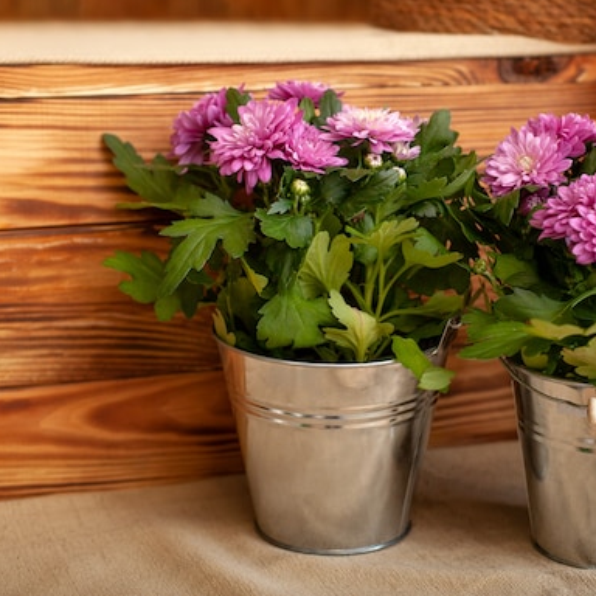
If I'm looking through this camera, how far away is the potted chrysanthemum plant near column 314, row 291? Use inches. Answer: 49.5 inches
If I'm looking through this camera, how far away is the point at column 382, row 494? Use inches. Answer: 50.7 inches
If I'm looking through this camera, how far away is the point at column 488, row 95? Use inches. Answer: 57.5 inches
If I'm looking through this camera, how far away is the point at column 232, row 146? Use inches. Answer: 49.0 inches
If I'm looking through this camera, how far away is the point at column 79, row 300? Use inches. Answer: 53.5 inches
